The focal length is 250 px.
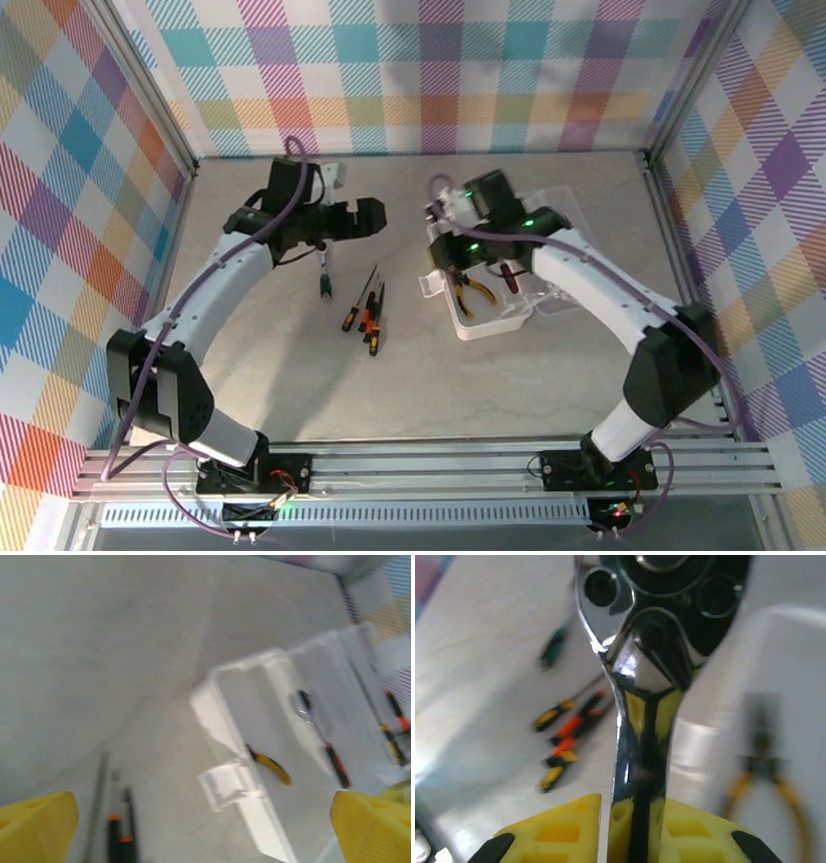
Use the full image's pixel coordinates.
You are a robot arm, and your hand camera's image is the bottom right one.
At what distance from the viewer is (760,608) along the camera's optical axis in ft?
0.89

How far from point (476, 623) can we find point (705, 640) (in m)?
0.48

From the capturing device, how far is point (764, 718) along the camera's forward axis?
24.8cm

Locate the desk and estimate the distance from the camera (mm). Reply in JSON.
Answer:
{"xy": [479, 670], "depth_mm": 411}

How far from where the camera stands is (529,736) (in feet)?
1.15

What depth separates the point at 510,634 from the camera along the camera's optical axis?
400 mm

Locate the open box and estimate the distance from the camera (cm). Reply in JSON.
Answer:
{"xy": [781, 657], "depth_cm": 25.4}

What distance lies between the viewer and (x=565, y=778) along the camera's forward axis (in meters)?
0.32

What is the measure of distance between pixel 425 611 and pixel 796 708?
0.65 metres

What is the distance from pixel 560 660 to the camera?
35.5cm

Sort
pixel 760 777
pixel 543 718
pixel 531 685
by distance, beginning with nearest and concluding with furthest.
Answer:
pixel 760 777 → pixel 543 718 → pixel 531 685

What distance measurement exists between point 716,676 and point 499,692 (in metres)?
0.31

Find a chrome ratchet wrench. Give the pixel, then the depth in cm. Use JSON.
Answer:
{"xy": [636, 677], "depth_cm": 5.5}

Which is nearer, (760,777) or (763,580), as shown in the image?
(760,777)

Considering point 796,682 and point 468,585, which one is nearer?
point 796,682

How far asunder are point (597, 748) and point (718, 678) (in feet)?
0.53

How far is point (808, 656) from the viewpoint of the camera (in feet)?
0.81

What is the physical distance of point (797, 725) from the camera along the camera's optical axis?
0.778 ft

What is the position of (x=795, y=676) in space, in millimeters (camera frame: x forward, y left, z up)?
(246, -175, 33)

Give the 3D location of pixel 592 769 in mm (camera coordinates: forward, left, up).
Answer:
(306, 30, -73)
